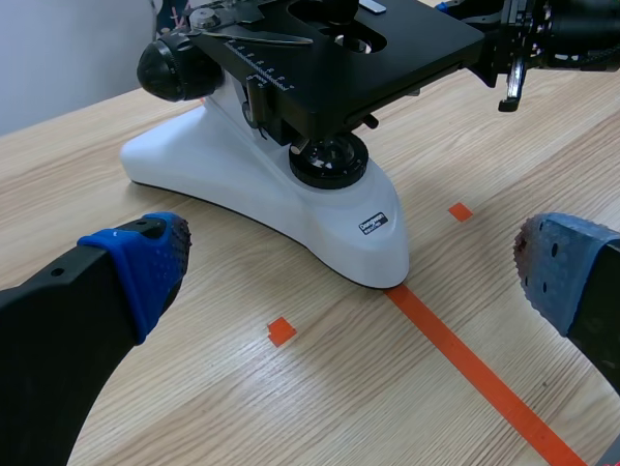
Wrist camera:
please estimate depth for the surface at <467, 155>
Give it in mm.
468 mm
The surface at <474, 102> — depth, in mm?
536 mm
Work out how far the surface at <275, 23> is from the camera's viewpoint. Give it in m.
0.277 m
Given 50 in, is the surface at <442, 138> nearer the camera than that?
Yes
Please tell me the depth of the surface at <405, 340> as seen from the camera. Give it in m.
0.326 m
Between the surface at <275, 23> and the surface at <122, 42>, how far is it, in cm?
116.5 cm
